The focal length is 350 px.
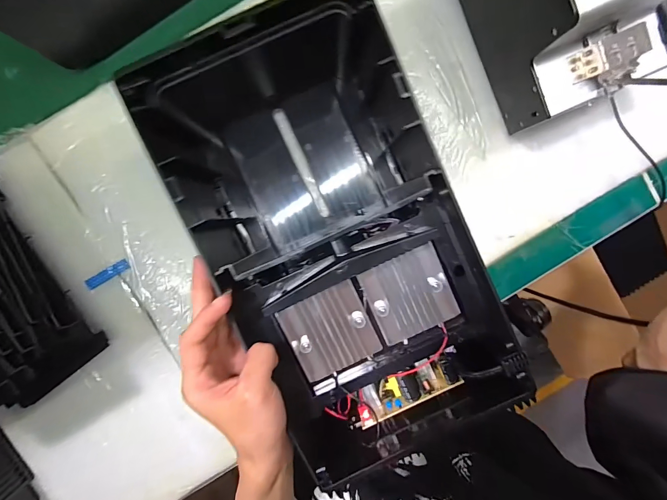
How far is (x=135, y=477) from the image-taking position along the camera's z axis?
16.80 inches

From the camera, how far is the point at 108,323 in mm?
397

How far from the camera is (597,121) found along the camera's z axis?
0.387m

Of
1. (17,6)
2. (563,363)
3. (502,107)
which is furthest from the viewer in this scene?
(563,363)

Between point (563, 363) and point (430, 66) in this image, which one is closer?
point (430, 66)

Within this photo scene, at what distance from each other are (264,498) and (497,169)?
39.4 cm

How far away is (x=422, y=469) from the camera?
1.050 feet

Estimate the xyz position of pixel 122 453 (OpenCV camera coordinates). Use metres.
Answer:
(-0.241, 0.234, 0.420)

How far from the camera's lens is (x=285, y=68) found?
0.370 m

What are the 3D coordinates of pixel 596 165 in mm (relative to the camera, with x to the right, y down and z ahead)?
(303, -97, 393)

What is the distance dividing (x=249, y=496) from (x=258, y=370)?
0.112 m

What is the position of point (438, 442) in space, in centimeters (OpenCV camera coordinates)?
(10.0, 18.1, 33.1)

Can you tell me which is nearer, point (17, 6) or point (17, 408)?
point (17, 6)

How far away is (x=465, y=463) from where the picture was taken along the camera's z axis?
285 mm

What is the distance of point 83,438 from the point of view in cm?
41.9

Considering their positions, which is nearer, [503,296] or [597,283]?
[503,296]

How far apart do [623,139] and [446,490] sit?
0.415 meters

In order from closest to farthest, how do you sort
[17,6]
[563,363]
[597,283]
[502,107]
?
[17,6] < [502,107] < [597,283] < [563,363]

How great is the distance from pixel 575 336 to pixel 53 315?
98.3 cm

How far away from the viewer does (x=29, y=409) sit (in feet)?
1.342

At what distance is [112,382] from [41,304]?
11.7cm

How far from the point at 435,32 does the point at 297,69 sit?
0.524ft

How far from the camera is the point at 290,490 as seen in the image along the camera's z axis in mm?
316
